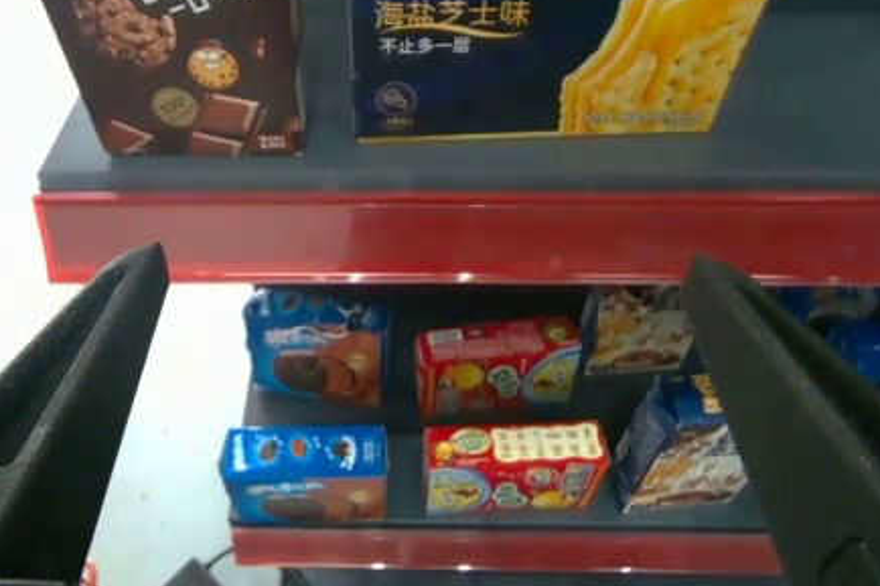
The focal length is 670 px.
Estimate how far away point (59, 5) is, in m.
0.23
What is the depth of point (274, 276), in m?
0.29
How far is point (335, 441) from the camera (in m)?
0.53
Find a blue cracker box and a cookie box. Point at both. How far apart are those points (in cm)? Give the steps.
Blue cracker box: at (305, 475), depth ≈ 52.6 cm
Cookie box: at (526, 465), depth ≈ 53.1 cm
Difference in the image plane ≈ 17.6 cm
Depth difference = 53.1 − 52.6 = 0.5 cm
Straight-line distance = √(difference in the image plane² + depth difference²) = √(17.6² + 0.5²) = 17.6 cm
